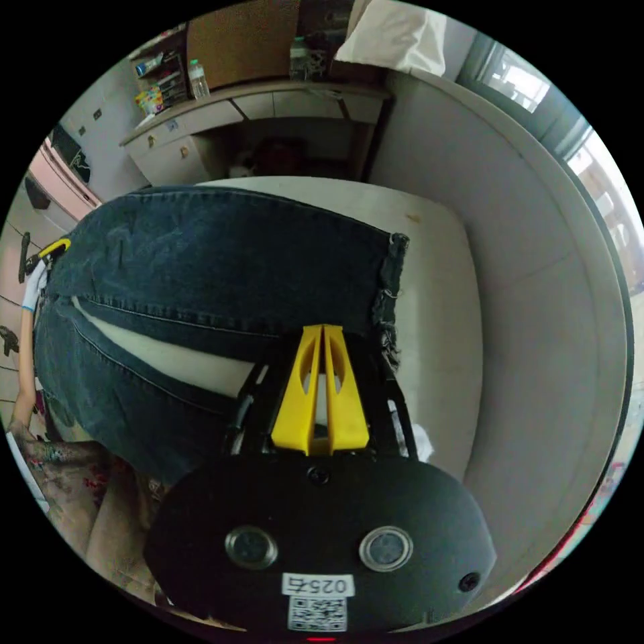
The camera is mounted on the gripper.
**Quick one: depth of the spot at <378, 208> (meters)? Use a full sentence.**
The z-distance from the camera to the spot at <378, 208> is 0.229 meters.

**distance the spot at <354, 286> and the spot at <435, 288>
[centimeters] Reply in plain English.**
Straight-line distance, the spot at <354, 286> to the spot at <435, 288>: 11.2 centimeters.

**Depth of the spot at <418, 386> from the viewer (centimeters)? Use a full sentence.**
The camera is separated from the spot at <418, 386> by 19.5 centimeters.

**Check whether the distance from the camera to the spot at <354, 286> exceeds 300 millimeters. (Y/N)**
N

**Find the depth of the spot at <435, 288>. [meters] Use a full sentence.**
From the lens, the spot at <435, 288> is about 0.216 meters away.

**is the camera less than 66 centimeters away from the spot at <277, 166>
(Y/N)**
N

